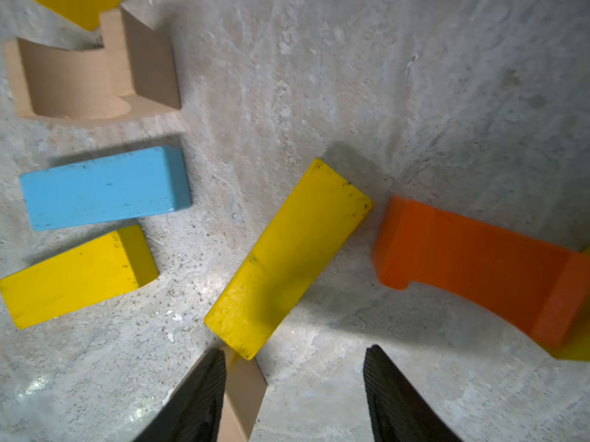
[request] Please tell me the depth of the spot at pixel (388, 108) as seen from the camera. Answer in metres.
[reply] 0.106 metres.
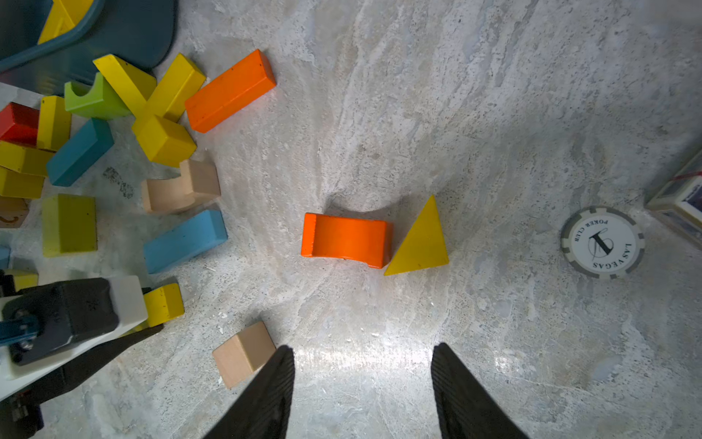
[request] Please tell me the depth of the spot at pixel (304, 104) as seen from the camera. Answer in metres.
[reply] 0.215 metres.
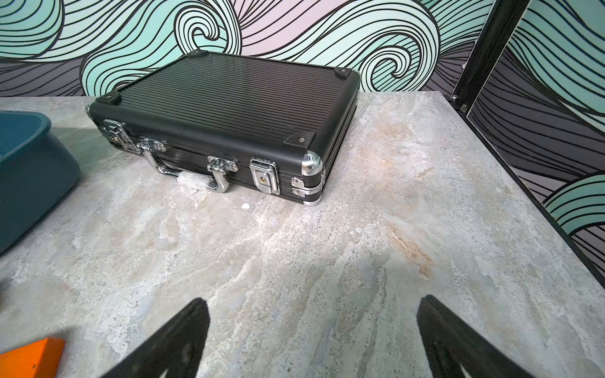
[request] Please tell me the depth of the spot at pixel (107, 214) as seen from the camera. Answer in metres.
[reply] 0.221 metres.
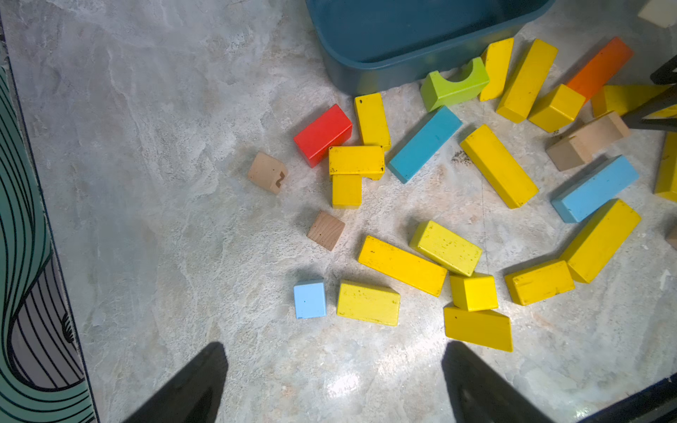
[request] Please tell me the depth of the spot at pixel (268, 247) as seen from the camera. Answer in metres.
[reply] 0.261 metres.
